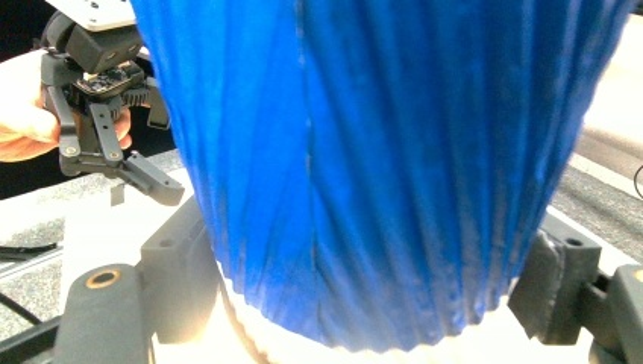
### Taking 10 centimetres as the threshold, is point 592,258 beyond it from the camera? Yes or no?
no

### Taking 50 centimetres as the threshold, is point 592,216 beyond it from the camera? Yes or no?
yes

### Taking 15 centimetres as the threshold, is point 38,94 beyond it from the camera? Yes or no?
yes

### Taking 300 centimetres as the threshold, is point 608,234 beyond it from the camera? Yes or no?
no

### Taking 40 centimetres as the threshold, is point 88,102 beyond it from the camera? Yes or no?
no

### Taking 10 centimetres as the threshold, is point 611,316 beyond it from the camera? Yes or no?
no

